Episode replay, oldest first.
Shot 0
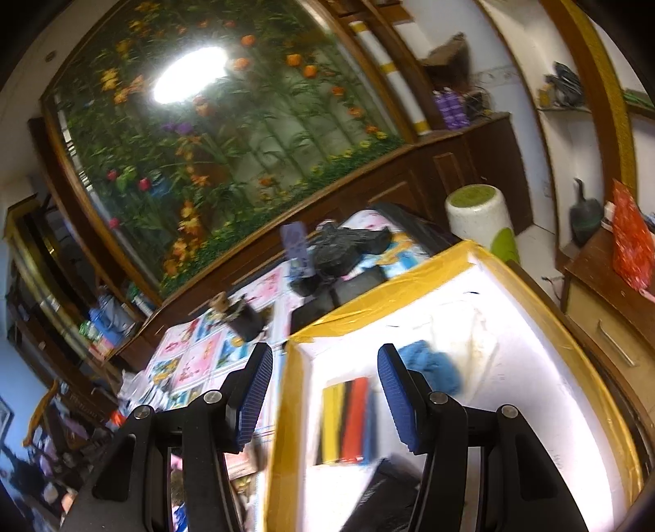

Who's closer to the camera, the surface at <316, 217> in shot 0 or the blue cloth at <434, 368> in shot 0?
the blue cloth at <434, 368> in shot 0
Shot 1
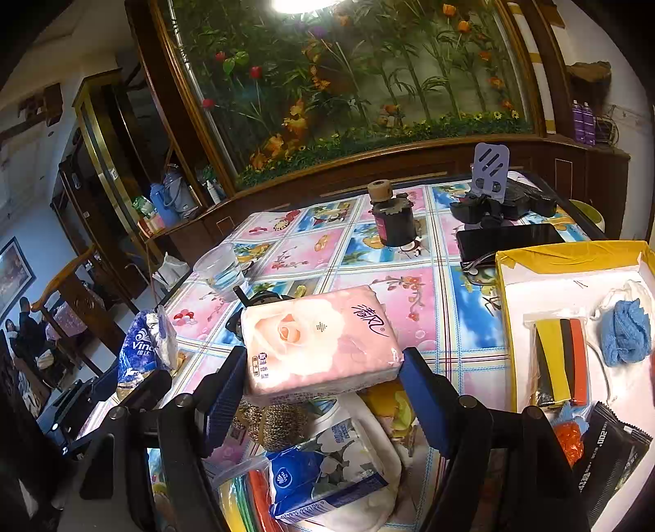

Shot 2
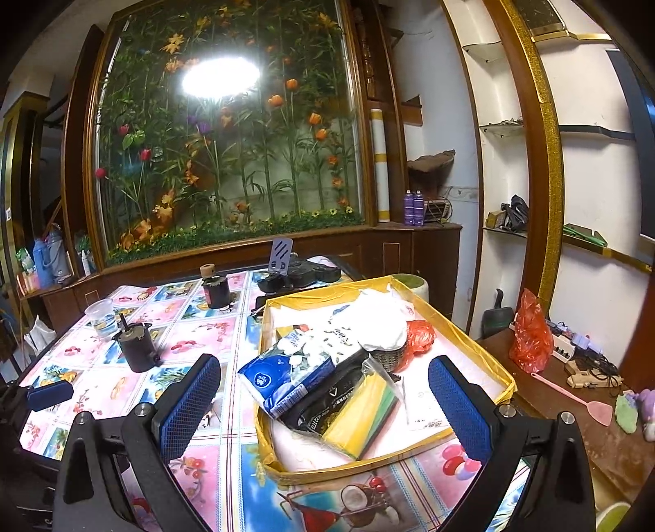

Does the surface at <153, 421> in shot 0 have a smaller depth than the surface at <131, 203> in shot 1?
yes
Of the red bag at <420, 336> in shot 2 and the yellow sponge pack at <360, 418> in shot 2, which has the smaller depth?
the yellow sponge pack
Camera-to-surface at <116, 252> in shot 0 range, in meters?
about 1.232 m
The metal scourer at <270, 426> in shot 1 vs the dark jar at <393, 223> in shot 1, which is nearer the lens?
the metal scourer
